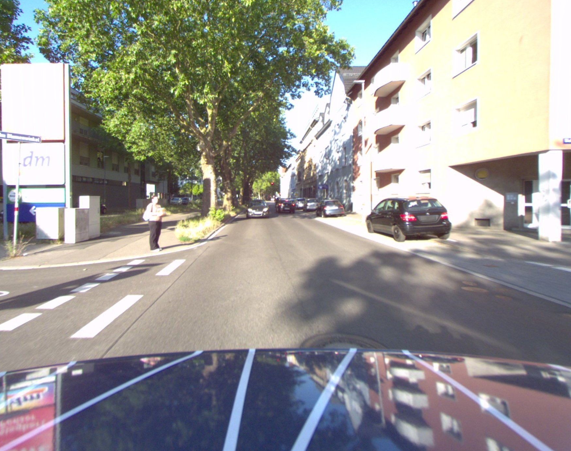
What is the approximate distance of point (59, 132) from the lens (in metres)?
9.05

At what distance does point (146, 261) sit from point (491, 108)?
1385 centimetres

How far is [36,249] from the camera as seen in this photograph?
8496mm

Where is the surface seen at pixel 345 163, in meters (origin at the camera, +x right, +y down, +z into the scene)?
(6.43, -7.08, 33.83)

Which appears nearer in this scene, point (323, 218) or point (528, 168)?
point (528, 168)

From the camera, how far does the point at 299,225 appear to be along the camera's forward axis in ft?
60.8

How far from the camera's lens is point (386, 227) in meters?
12.1

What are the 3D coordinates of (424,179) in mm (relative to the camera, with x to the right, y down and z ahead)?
(7676, -2671, 17792)

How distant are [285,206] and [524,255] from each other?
22.1 m

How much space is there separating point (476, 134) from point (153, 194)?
5329 cm

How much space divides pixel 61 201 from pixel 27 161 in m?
1.74

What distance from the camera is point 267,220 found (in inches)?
843

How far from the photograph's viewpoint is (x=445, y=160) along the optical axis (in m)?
15.4

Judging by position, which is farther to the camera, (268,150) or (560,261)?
(268,150)

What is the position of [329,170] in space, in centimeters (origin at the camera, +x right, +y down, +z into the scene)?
(572, -768, 4144)

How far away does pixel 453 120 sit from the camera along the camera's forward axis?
14682mm

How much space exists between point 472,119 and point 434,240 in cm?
617

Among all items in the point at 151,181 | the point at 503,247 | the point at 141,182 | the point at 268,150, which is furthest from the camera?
the point at 151,181

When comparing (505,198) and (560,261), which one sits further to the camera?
(505,198)

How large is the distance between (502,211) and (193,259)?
13445 mm

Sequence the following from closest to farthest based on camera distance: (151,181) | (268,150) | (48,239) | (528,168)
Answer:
(48,239) → (528,168) → (268,150) → (151,181)

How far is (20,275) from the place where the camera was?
6182mm

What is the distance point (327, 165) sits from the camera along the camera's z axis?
42595 mm
